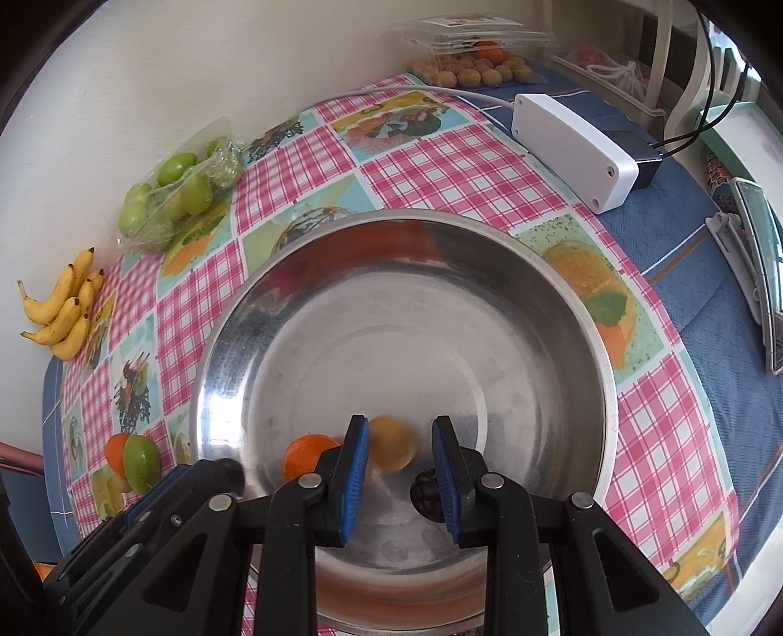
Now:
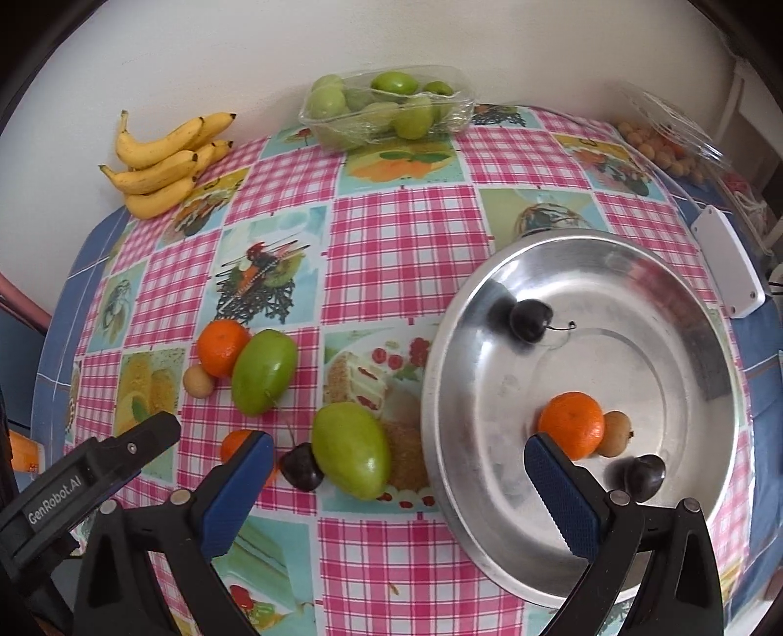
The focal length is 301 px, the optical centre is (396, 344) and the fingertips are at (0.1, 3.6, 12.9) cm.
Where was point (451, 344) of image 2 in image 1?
[204, 414]
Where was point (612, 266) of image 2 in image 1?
[361, 251]
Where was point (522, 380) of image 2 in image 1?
[283, 418]
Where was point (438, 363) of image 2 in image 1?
[196, 434]
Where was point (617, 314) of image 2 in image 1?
[380, 302]
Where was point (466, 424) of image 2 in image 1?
[243, 472]
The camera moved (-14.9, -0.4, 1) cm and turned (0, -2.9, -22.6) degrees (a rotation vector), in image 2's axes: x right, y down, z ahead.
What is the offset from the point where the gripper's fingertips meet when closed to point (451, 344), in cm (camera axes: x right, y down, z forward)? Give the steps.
Same point in image 1: (204, 414)
Lens distortion: too large to triangulate
Depth ~ 15.2 cm
Right of the camera = (x - centre x) * depth / focal length = (451 - 396) * 15.2 / 301 = 2.8 cm
Down from the camera = (y - centre y) * depth / focal length = (344 - 344) * 15.2 / 301 = 0.0 cm
Offset = (right, down, depth) - fingertips = (2.8, 0.0, 15.2) - (0.1, 3.6, 12.9) = (2.7, -3.6, 2.3) cm
Would closing now pinch that exact spot? no
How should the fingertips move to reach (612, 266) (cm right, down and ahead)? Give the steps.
Same point in image 1: (361, 251)
Lens distortion: too large to triangulate
Depth ~ 16.9 cm
Right of the camera ~ 15.3 cm
Down from the camera ~ -5.6 cm
Offset = (right, down, depth) - fingertips = (15.3, -5.6, 16.9) - (0.1, 3.6, 12.9) = (15.2, -9.2, 4.0) cm
Would closing now pinch that exact spot? no
